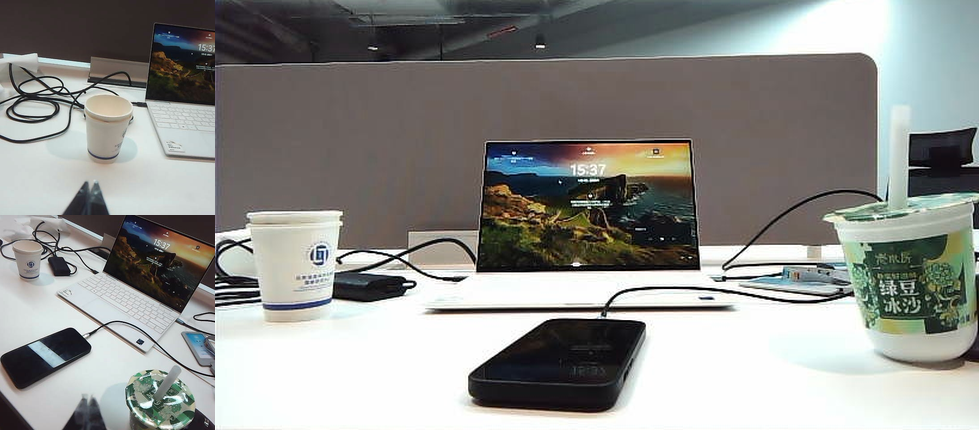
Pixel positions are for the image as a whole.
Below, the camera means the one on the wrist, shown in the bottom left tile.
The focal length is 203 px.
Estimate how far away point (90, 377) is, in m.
0.389
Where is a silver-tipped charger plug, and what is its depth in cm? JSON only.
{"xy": [86, 334], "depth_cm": 46.5}
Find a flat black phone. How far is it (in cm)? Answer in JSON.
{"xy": [46, 356], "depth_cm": 39.5}
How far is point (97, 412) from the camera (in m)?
0.342
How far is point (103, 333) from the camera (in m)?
0.484
